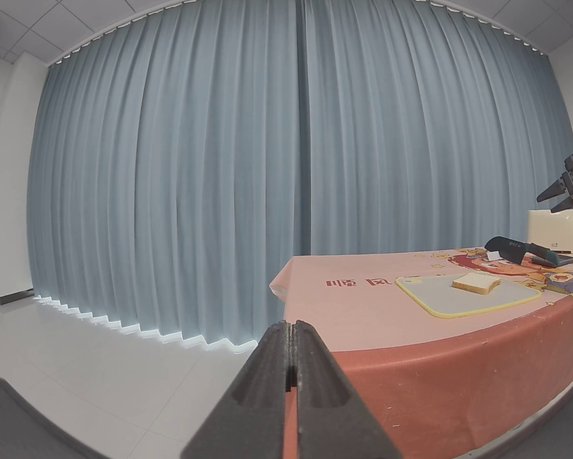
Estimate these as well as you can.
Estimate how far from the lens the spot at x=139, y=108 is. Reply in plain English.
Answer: Relative to the camera, the spot at x=139, y=108 sits at a depth of 125.0 centimeters.
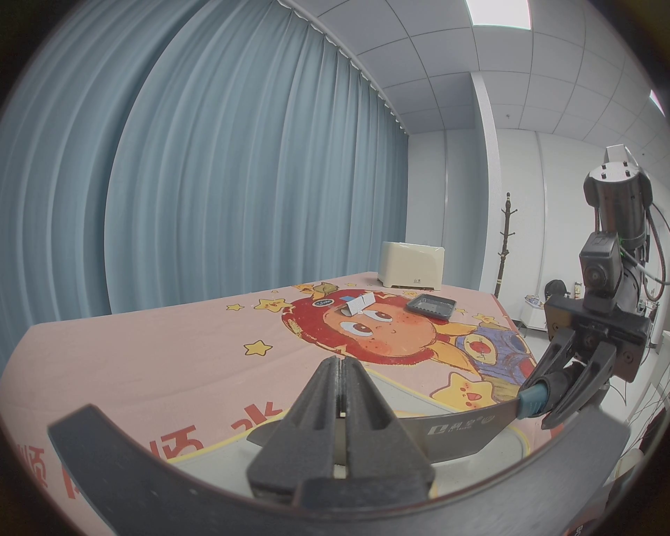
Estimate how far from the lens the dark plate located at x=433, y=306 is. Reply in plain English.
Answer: Relative to the camera, the dark plate located at x=433, y=306 sits at a depth of 42.7 centimeters.
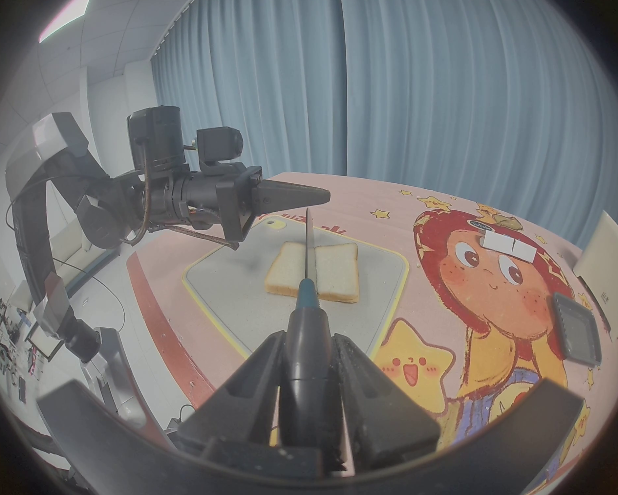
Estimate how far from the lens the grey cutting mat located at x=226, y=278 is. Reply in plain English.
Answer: Relative to the camera, the grey cutting mat located at x=226, y=278 sits at a depth of 19.9 centimeters.
